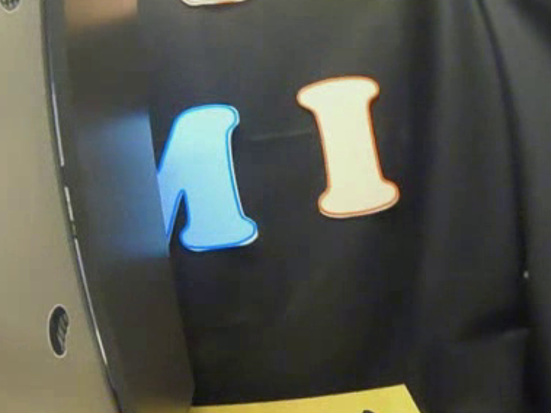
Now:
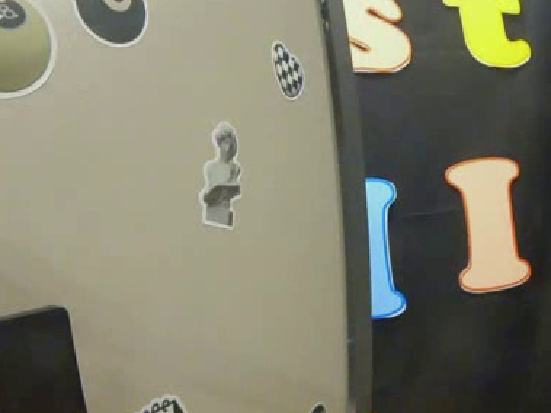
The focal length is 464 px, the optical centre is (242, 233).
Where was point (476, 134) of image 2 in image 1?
[330, 55]
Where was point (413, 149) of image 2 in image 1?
[260, 74]
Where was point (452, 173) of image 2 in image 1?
[304, 95]
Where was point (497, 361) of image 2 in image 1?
[373, 291]
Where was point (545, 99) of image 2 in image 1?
[413, 18]
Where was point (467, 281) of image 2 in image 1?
[326, 205]
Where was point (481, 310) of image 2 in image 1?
[349, 238]
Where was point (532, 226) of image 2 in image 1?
[400, 146]
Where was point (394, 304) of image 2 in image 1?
[244, 232]
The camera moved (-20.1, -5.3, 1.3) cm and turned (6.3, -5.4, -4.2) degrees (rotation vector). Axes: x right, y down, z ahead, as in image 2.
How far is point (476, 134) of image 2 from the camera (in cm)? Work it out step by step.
Same point in image 1: (330, 55)
Lens distortion: too large to triangulate
Depth by eye ≈ 84.9 cm
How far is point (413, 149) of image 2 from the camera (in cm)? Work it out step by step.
Same point in image 1: (260, 74)
Lens distortion: too large to triangulate
Depth by eye ≈ 85.7 cm
